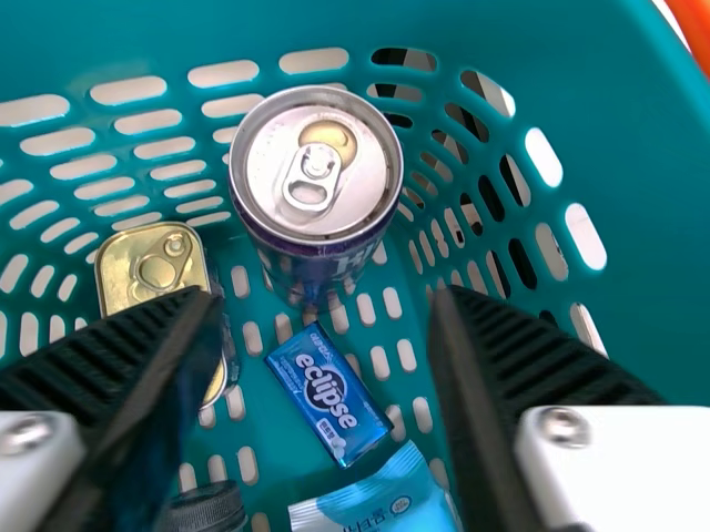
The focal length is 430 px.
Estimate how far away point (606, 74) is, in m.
0.12
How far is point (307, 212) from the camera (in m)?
0.13
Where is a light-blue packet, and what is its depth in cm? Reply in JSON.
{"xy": [383, 500], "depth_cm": 22.5}
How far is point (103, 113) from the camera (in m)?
0.16
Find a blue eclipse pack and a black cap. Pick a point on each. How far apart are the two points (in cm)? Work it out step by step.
Blue eclipse pack: pixel (327, 395), depth ≈ 24.3 cm
Black cap: pixel (208, 509), depth ≈ 20.1 cm
Difference in the image plane ≈ 6.7 cm
Depth difference = 24.3 − 20.1 = 4.2 cm
Straight-line distance = √(difference in the image plane² + depth difference²) = √(6.7² + 4.2²) = 7.9 cm
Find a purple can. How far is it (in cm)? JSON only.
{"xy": [313, 227], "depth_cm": 13.4}
